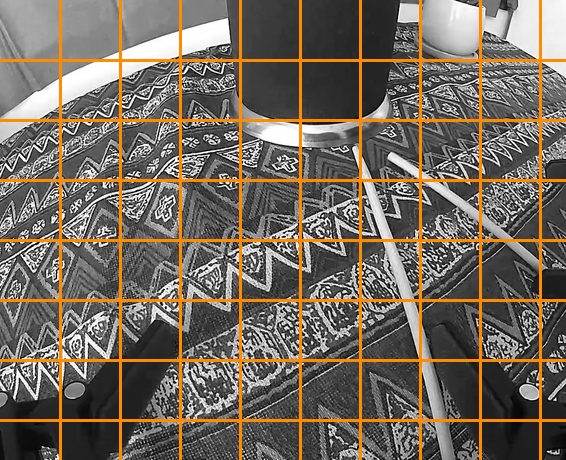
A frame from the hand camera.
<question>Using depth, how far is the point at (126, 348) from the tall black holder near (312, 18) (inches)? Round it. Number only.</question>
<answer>7</answer>
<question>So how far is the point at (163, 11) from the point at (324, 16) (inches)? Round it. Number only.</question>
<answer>12</answer>
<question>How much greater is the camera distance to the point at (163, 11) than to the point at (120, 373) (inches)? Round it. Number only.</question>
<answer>10</answer>
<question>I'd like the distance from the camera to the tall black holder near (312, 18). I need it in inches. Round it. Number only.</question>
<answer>5</answer>
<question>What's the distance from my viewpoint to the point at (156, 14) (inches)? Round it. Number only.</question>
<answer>12</answer>
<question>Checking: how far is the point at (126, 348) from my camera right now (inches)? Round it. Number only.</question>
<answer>4</answer>
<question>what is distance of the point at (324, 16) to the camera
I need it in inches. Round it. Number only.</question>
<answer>5</answer>
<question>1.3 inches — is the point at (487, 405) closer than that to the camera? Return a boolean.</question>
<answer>False</answer>
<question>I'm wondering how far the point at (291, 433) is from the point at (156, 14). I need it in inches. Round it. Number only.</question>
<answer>18</answer>
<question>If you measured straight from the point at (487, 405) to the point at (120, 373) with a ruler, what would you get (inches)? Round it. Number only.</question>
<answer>4</answer>
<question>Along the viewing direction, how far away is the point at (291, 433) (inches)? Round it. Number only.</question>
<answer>4</answer>
